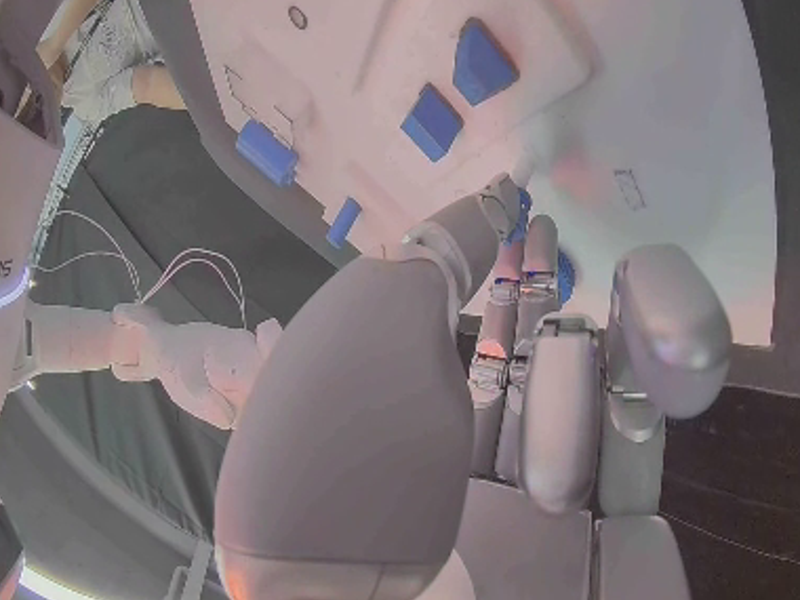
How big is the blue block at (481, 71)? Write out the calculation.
Physical span ≈ 1.9 cm
Edges: (459, 42), (498, 92)
Apparent span = √((498 − 459)² + (92 − 42)²) = 63 px
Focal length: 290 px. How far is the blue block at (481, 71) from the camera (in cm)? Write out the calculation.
Depth = focal length × physical span ÷ apparent span = 290 × 1.9 ÷ 63 = 8.7 cm
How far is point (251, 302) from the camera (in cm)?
106.8
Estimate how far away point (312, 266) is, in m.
1.106
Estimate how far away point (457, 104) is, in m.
0.113
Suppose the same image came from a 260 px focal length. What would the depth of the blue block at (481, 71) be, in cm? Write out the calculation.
Depth = focal length × physical span ÷ apparent span = 260 × 1.9 ÷ 63 = 7.8 cm
